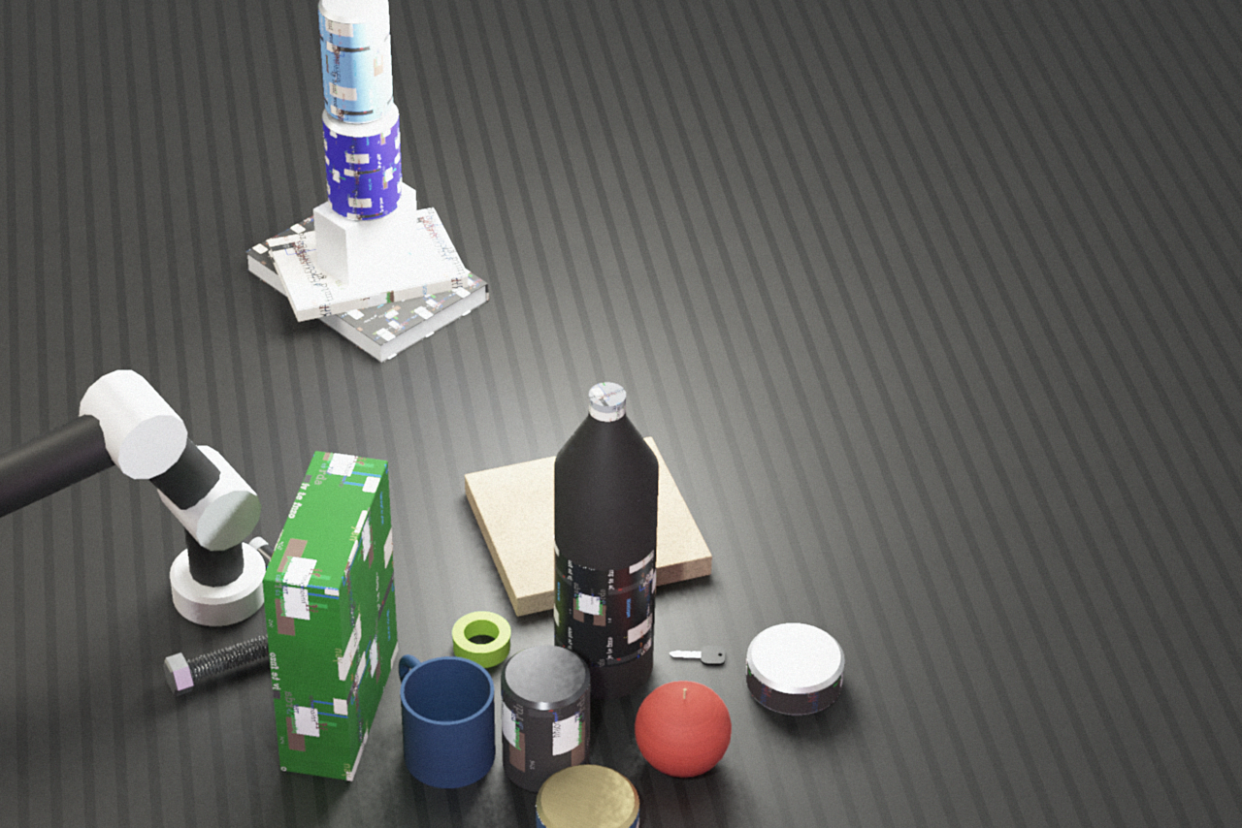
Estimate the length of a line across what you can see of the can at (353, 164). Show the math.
Real size ≈ 7.2 cm
Edges: (326, 166), (400, 161)
Size in pixels = √((400 - 326)² + (166 - 161)²) = 74 px
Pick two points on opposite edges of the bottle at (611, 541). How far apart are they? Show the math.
Real size ≈ 8.5 cm
Edges: (554, 541), (656, 541)
Size in pixels = 656 - 554 = 102 px
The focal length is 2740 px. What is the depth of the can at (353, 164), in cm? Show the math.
Distance from the camera = focal length × real size / size in pixels = 2740 × 7.2 / 74 = 266.6 cm
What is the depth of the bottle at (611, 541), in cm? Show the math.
Distance from the camera = focal length × real size / size in pixels = 2740 × 8.5 / 102 = 228.3 cm
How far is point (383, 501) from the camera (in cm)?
229.1
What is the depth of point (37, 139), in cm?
302.4
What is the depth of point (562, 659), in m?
2.27
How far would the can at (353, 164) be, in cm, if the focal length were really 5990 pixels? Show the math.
Distance from the camera = focal length × real size / size in pixels = 5990 × 7.2 / 74 = 582.8 cm
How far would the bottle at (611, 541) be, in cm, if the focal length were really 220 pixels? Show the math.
Distance from the camera = focal length × real size / size in pixels = 220 × 8.5 / 102 = 18.3 cm
